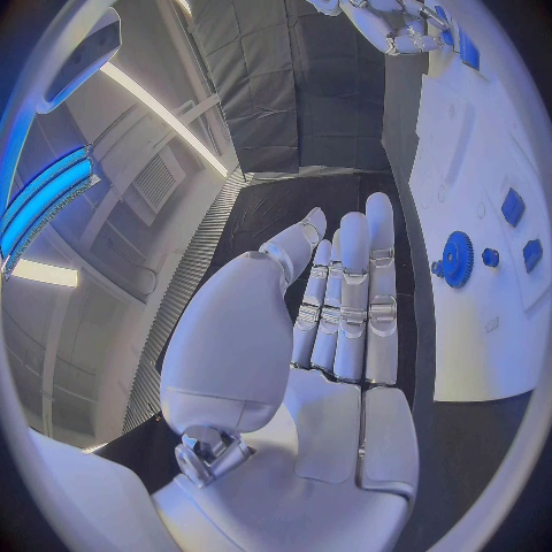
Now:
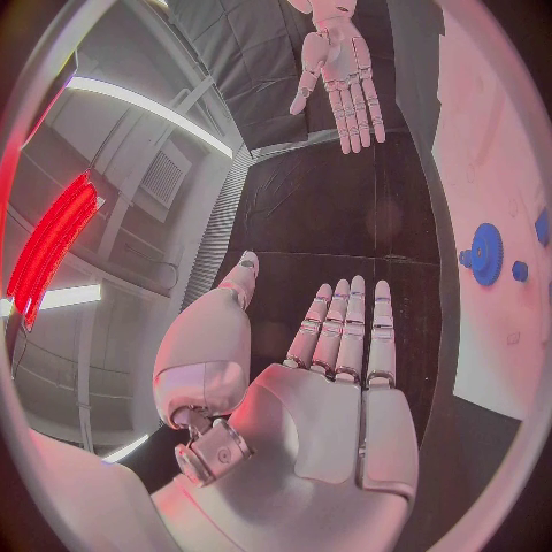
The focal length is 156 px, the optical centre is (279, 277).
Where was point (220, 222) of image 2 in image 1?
[206, 236]
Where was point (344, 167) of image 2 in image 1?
[330, 201]
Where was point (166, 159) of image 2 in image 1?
[162, 164]
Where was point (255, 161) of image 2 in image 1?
[248, 184]
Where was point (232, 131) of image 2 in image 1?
[229, 152]
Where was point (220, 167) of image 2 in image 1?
[213, 184]
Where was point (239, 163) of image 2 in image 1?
[232, 184]
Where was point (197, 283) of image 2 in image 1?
[175, 293]
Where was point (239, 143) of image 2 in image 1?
[234, 164]
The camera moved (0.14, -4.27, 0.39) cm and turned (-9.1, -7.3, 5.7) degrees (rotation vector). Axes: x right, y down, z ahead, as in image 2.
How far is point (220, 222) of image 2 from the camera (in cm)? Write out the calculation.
Match in image 1: (206, 236)
Lens distortion: too large to triangulate
Depth by eye ≈ 125.6 cm
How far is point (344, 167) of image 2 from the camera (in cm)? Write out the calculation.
Match in image 1: (330, 201)
Lens distortion: too large to triangulate
Depth by eye ≈ 84.6 cm
